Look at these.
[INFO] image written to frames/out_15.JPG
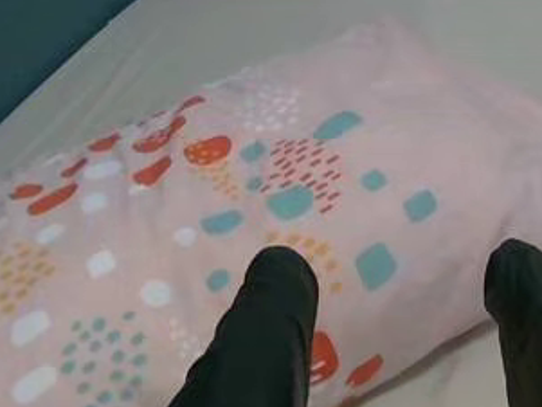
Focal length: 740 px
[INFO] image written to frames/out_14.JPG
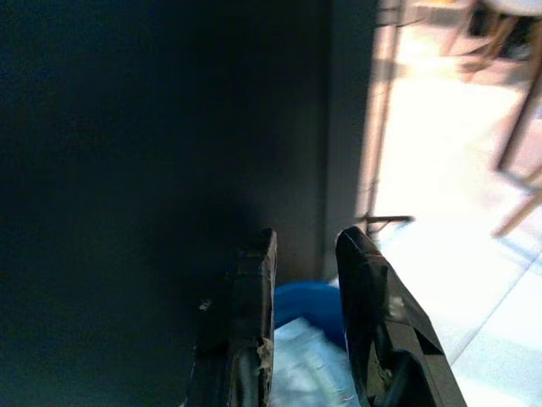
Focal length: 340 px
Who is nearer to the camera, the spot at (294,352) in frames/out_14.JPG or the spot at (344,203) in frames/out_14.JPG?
The spot at (294,352) in frames/out_14.JPG is nearer the lens.
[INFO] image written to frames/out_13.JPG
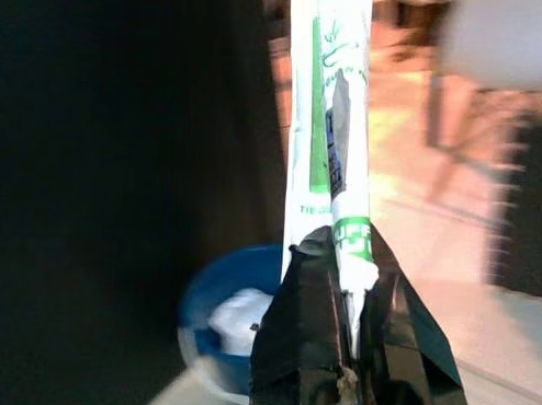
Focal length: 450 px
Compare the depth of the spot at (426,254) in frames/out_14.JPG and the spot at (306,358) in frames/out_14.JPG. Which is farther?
The spot at (426,254) in frames/out_14.JPG is further away.
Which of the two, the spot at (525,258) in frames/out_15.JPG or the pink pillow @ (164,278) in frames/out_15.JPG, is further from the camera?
The pink pillow @ (164,278) in frames/out_15.JPG is farther.
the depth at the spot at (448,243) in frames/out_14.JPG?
The camera is 104.6 centimeters from the spot at (448,243) in frames/out_14.JPG.
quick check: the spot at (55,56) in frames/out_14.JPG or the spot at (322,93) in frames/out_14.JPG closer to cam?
The spot at (55,56) in frames/out_14.JPG.
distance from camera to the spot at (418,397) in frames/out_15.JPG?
It's 51.0 centimeters away.
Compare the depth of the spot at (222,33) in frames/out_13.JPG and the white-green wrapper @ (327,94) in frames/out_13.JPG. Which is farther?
the spot at (222,33) in frames/out_13.JPG
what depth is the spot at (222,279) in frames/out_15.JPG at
Close to 45.2 centimeters.
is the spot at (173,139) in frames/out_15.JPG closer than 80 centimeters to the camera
yes
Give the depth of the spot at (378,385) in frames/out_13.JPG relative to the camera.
6.3 centimeters, roughly.
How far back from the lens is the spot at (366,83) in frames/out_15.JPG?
54.3 centimeters.
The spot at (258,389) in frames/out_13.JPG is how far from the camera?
The camera is 6.9 centimeters from the spot at (258,389) in frames/out_13.JPG.
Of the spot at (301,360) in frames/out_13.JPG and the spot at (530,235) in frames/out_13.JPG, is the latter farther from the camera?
yes
